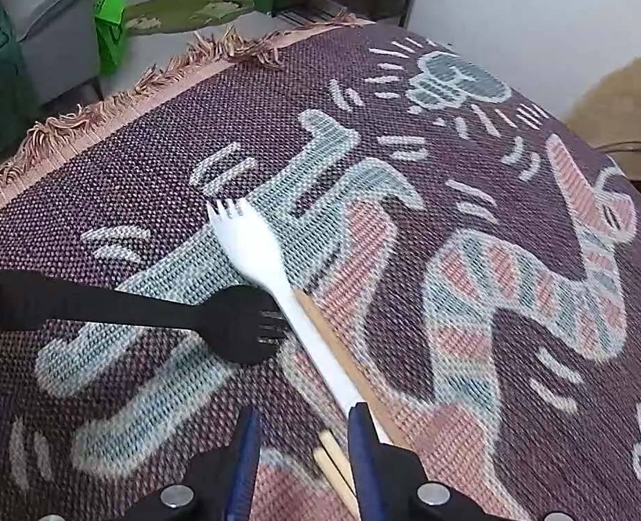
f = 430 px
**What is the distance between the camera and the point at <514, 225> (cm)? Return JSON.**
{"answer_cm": 23.2}

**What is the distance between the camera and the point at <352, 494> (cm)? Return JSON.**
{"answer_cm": 14.0}

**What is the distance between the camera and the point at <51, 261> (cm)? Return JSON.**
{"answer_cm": 18.1}

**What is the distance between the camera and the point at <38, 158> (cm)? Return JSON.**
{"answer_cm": 21.5}

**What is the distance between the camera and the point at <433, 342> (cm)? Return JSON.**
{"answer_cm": 18.1}

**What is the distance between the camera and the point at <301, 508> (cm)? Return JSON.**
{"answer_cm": 13.7}

